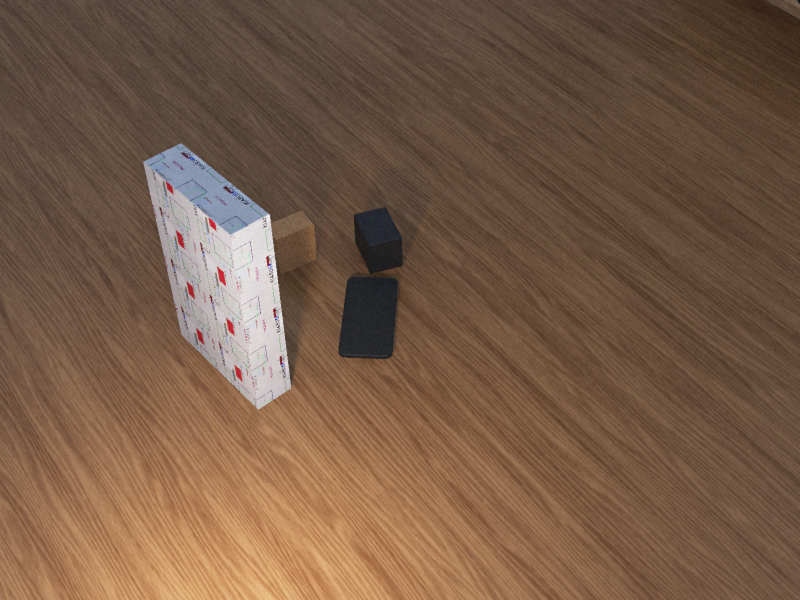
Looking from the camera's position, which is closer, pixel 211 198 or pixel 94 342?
pixel 211 198

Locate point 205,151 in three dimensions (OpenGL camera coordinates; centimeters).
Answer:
(-33.5, 25.6, -189.5)

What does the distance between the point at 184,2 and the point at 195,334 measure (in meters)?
0.974

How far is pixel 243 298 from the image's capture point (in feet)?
4.407

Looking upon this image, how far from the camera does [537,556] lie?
52.29 inches

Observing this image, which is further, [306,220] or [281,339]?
[306,220]

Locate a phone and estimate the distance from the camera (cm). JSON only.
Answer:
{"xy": [368, 318], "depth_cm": 160.0}

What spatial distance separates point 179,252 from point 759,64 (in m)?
1.216

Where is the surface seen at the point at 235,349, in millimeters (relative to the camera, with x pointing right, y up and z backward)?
(-216, -65, -1444)

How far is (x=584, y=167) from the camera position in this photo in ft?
6.082

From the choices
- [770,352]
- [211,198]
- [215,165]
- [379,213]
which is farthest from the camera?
[215,165]

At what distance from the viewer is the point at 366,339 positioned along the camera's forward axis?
1570 millimetres

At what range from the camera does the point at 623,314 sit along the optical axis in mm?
1612

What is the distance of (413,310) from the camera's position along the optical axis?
162.2 centimetres

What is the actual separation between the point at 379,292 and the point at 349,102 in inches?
19.70

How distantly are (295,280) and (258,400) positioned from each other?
252 mm

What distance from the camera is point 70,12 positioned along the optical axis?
2.221m

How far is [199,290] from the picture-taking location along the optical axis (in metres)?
1.438
